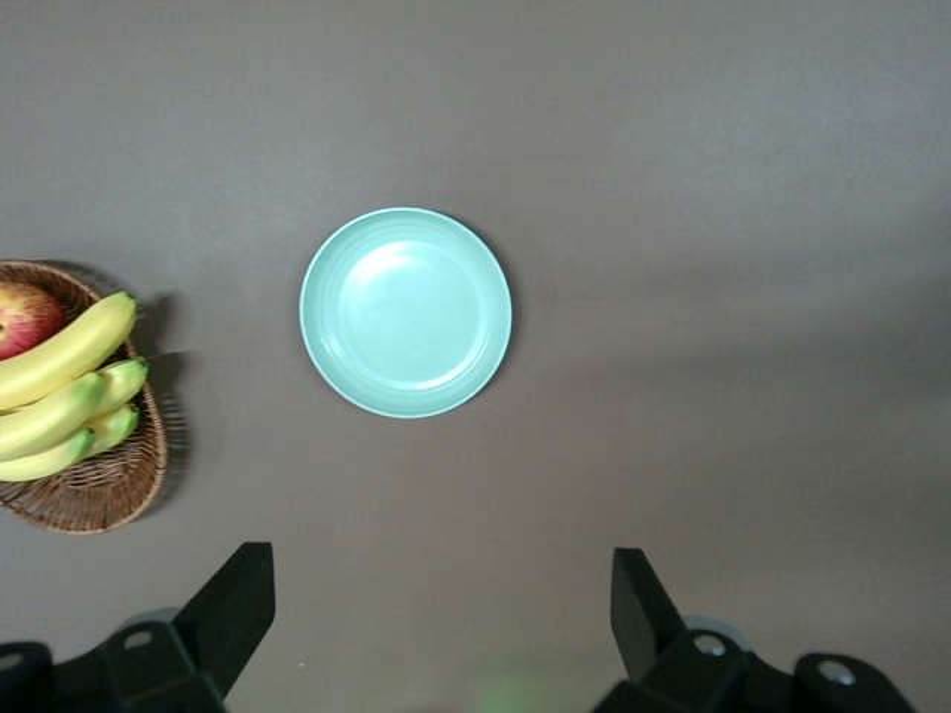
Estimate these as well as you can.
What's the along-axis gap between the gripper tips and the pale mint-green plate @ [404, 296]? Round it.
About 40 cm along the axis.
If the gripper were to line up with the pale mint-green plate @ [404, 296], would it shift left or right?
Left, no doubt.
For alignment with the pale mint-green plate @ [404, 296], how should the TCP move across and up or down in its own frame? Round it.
The gripper should go 6 cm to the left and 9 cm up.
